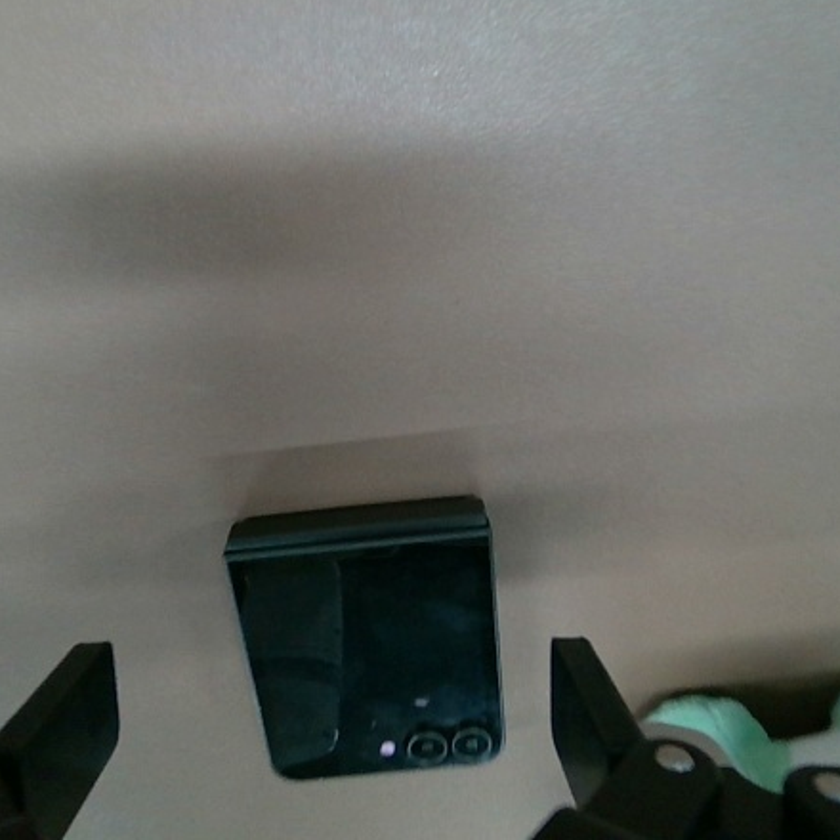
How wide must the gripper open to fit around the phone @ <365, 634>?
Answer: 2.8 inches
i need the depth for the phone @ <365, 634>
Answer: 8.3 inches
